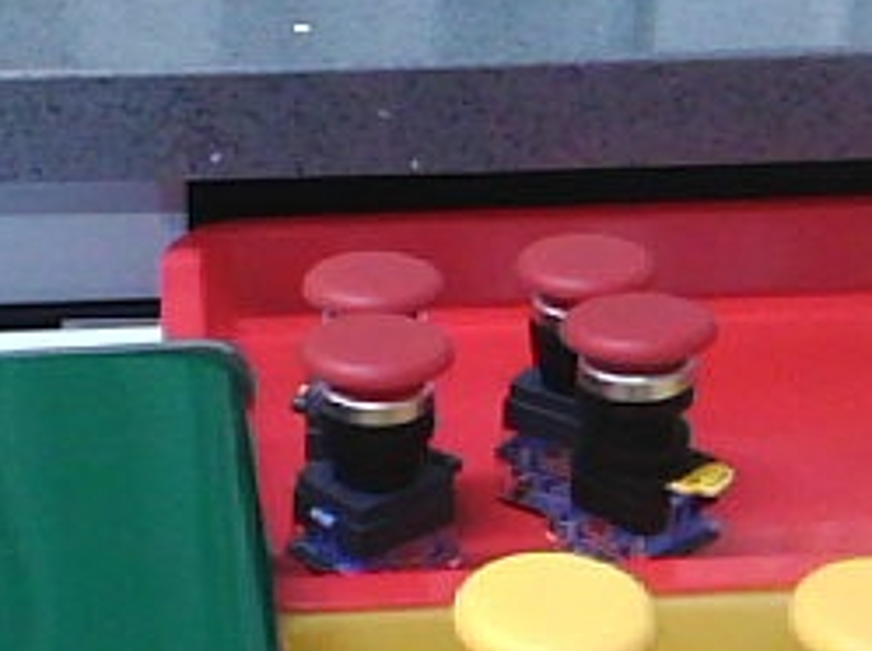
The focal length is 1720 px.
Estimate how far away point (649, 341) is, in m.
0.417
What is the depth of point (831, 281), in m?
0.623
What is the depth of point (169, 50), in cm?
59.3
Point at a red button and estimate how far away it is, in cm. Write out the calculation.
Pixel: (372, 355)
Edge pixels: (302, 355), (450, 355)
Span in pixels = 450 - 302 = 148 px
Real span: about 3.6 cm
Distance = focal length * real span / span in pixels = 1720 * 3.6 / 148 = 41.8 cm
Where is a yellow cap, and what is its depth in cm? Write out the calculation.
Pixel: (558, 617)
Edge pixels: (453, 619), (653, 619)
Span in pixels = 653 - 453 = 200 px
Real span: about 3.6 cm
Distance = focal length * real span / span in pixels = 1720 * 3.6 / 200 = 31.0 cm
